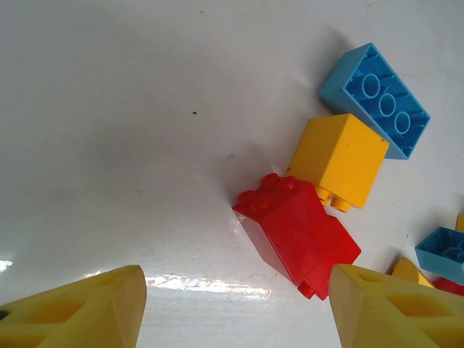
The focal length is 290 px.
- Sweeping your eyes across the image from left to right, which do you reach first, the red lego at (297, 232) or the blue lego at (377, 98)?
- The red lego
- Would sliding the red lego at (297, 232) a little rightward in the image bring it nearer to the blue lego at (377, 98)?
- Yes
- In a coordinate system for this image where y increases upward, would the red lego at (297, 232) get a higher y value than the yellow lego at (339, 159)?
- No
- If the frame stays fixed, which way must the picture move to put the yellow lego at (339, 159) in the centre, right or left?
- Left
